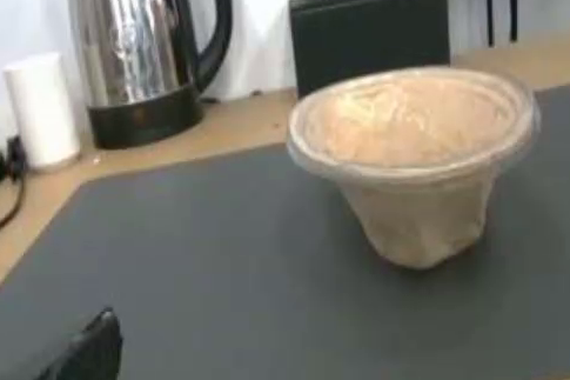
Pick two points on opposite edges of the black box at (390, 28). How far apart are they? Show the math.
Actual span ≈ 19.7 cm
Opposite edges: (292, 48), (447, 17)
Span in pixels = √((447 - 292)² + (48 - 17)²) = 158 px
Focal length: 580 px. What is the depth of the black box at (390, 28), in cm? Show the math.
Depth = focal length × actual span / span in pixels = 580 × 19.7 / 158 = 72.3 cm
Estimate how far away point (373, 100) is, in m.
0.461
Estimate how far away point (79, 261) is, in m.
0.455
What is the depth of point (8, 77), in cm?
66.9
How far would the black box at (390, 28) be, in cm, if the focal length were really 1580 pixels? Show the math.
Depth = focal length × actual span / span in pixels = 1580 × 19.7 / 158 = 197.0 cm
